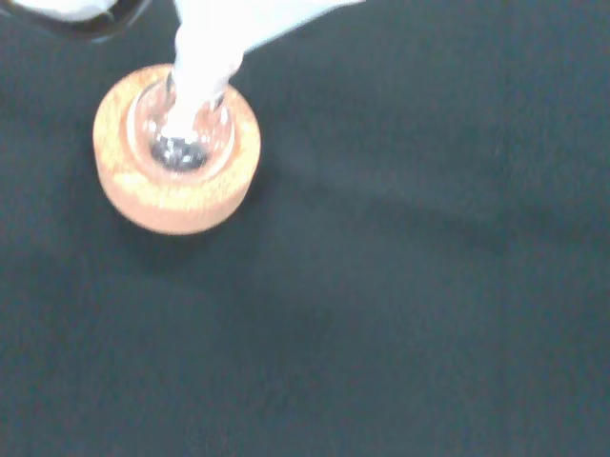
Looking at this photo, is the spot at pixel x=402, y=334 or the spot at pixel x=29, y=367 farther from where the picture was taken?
the spot at pixel x=402, y=334
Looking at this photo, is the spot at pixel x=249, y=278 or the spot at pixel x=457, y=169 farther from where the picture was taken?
the spot at pixel x=457, y=169
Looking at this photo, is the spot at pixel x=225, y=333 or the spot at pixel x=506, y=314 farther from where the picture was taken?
the spot at pixel x=506, y=314
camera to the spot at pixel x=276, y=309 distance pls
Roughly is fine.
30 cm
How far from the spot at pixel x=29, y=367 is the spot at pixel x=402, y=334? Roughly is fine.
18 cm
